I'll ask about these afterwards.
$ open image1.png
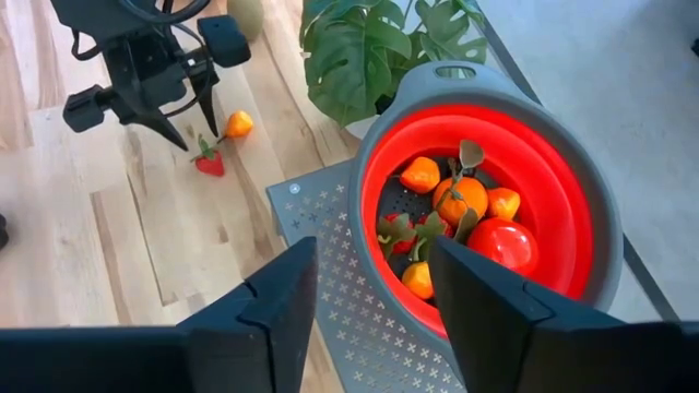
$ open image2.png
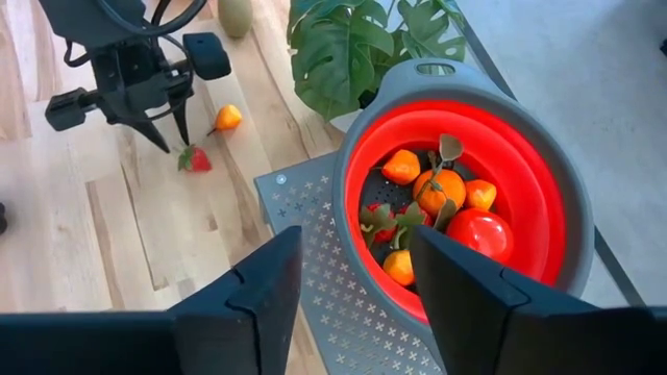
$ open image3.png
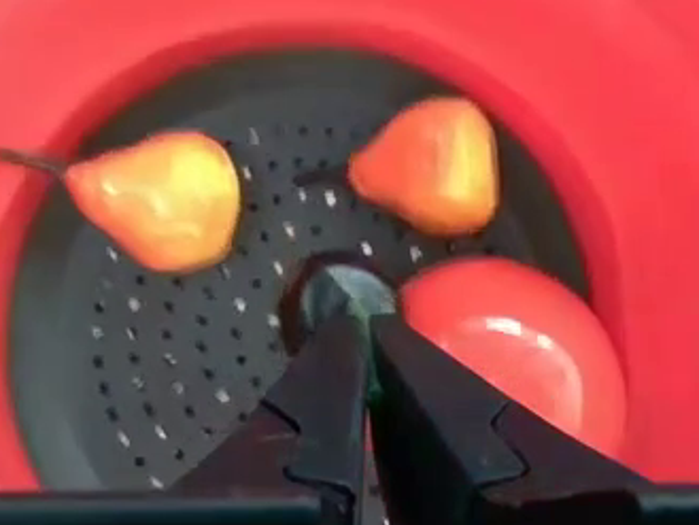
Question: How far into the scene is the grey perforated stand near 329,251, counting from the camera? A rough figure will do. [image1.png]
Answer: 298 mm, roughly.

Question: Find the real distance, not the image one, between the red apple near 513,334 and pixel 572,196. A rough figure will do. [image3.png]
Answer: Estimated: 41 mm.

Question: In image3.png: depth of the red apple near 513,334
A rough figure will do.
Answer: 134 mm from the camera.

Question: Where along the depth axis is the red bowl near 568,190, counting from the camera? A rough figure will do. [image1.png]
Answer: Depth: 284 mm.

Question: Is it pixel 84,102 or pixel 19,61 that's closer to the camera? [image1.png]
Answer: Pixel 84,102 is in front.

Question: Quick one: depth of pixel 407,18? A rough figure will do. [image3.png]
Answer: 148 mm from the camera.

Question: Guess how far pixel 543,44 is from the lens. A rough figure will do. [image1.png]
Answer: Close to 1840 mm.

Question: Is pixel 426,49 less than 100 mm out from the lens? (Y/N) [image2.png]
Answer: N.

